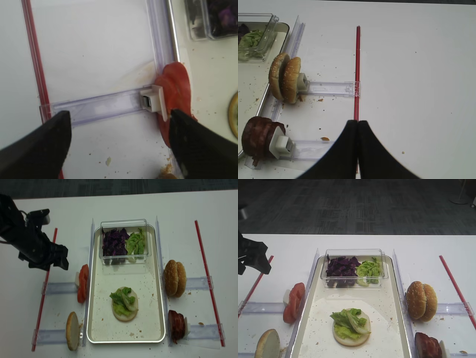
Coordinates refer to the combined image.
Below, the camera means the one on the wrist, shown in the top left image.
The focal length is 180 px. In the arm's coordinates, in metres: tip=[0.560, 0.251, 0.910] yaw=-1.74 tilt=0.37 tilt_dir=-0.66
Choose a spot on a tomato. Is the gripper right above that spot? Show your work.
Tomato: pixel (174, 97)
Spot straight below the gripper: (102, 96)
Gap right in the image ~ 0.077 m
Gap up in the image ~ 0.004 m
Image right, in the arm's axes = (cos(yaw), sin(yaw)) = (cos(-1.74), sin(-1.74)) = (-0.168, -0.986)
Image up, in the arm's axes = (-sin(yaw), cos(yaw)) = (0.986, -0.168)
Move = gap right * image right + gap up * image up = 0.077 * (-0.168, -0.986) + 0.004 * (0.986, -0.168) = (-0.009, -0.077) m
New position = tip + move = (0.560, 0.251) + (-0.009, -0.077) = (0.551, 0.174) m
Distance to move = sqrt((-0.009)**2 + (-0.077)**2) = 0.078 m
Lined up (within 0.02 m)? 0.078 >= 0.02, so no
